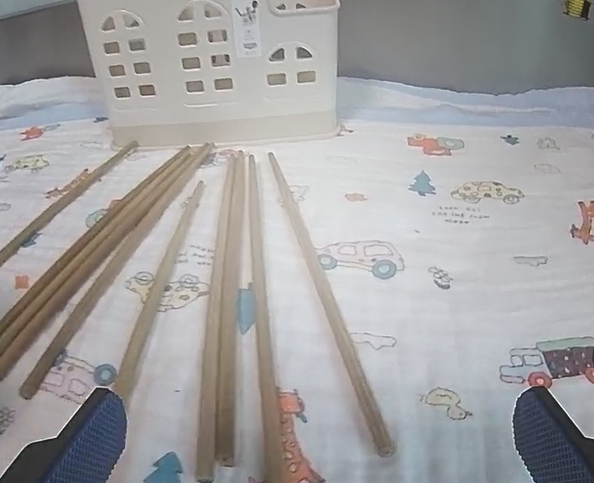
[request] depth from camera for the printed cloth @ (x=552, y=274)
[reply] 24.8 cm
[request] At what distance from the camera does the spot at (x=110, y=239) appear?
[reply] 28.5 cm
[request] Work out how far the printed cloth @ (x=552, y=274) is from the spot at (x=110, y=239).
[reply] 26.5 cm
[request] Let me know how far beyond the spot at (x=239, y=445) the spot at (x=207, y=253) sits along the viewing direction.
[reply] 9.1 cm
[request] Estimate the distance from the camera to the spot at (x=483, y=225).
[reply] 28.4 cm
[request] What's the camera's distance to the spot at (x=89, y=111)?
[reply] 44.8 cm
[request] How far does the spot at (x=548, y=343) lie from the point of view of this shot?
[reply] 21.2 cm
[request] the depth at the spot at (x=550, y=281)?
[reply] 24.5 cm
